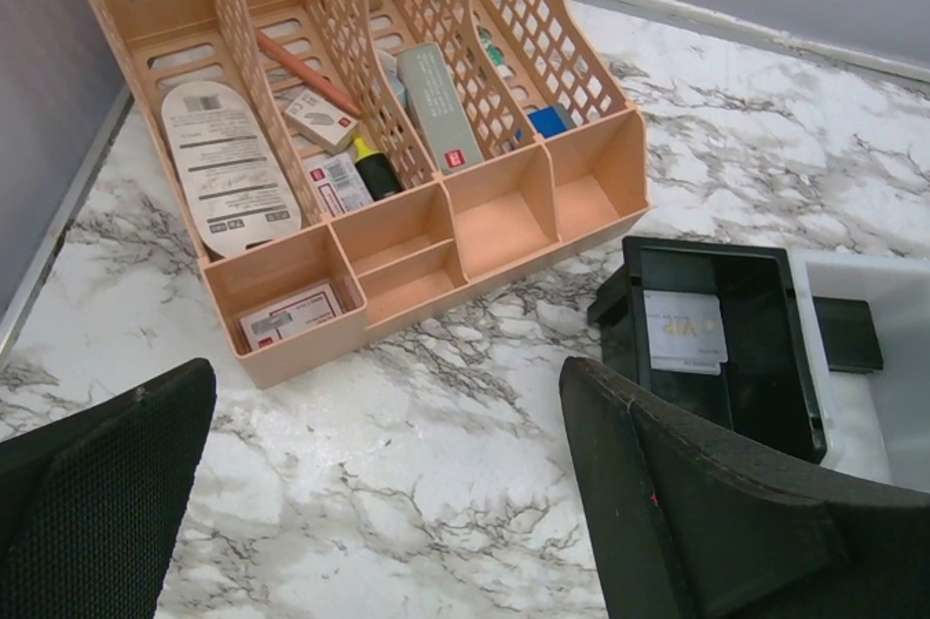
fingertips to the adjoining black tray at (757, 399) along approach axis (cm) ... 13.0
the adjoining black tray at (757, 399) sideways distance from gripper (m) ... 0.251 to the right
